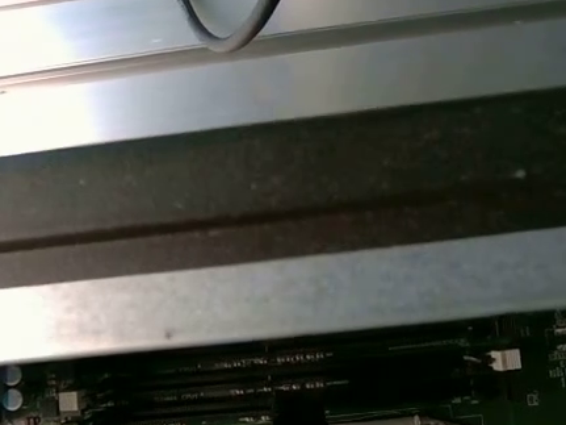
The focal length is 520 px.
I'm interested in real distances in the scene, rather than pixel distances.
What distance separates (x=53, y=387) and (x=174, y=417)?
4.9 cm

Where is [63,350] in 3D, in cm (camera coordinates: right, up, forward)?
(-2.0, -1.2, 4.6)

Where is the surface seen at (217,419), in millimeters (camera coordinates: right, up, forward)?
(-24, -77, 189)

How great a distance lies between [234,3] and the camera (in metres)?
0.24

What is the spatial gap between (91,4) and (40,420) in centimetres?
18.3

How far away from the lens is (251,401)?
18.9 centimetres

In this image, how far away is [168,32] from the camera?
240 millimetres

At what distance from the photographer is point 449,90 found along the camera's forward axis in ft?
0.76

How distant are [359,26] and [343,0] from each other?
14mm

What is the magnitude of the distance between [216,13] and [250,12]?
16mm

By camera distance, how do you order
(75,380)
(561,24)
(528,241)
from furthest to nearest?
(561,24) > (75,380) > (528,241)

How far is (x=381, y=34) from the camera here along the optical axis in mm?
234

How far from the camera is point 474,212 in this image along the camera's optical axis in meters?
0.04

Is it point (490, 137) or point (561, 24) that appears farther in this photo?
point (561, 24)

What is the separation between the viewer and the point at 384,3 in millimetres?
236

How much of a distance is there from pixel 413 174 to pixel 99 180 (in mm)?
28

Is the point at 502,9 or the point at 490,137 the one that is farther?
the point at 502,9

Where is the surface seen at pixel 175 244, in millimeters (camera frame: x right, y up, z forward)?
(-10, -3, 46)

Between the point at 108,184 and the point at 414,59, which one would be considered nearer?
the point at 108,184

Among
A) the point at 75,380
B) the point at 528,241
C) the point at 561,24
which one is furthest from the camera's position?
the point at 561,24

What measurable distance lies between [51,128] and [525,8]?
0.22 m

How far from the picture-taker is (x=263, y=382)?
0.19 m

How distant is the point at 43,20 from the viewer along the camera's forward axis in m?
0.24
